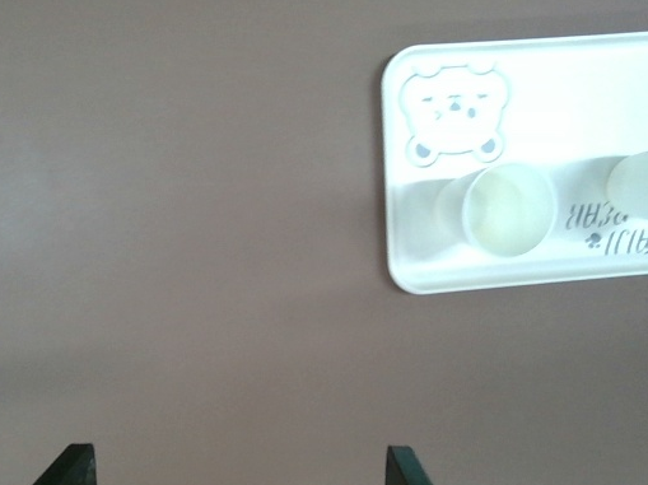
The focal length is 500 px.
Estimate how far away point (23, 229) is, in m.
0.44
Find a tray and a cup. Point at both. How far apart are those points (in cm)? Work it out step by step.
Tray: at (565, 107), depth ≈ 45.4 cm
Cup: at (642, 178), depth ≈ 42.1 cm
Offset in the image plane ≈ 8.7 cm
Depth offset = 45.4 - 42.1 = 3.3 cm
Distance = √(offset in the image plane² + depth offset²) = √(8.7² + 3.3²) = 9.3 cm
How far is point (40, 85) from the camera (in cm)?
42.4
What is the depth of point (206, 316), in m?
0.47
